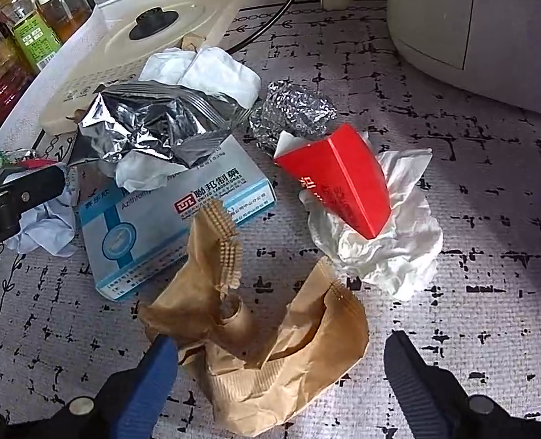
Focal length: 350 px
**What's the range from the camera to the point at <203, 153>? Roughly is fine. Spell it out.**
One hundred fifty-six millimetres.

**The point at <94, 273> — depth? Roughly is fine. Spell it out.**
One hundred sixty-three millimetres.

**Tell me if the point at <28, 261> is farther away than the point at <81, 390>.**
Yes.

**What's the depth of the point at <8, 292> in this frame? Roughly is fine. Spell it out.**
Two hundred one millimetres.

